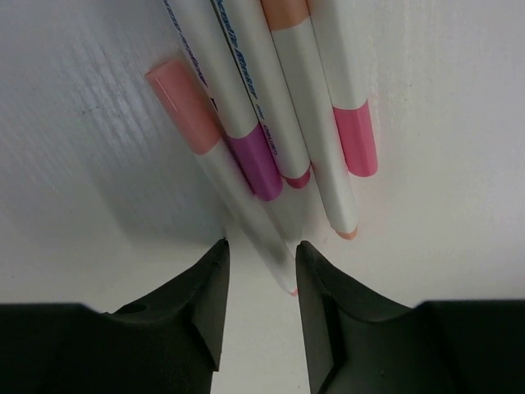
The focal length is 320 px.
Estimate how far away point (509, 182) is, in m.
0.15
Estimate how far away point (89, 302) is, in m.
0.17
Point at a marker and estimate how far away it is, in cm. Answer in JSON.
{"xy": [287, 16], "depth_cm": 9.3}
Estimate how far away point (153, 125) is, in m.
0.11
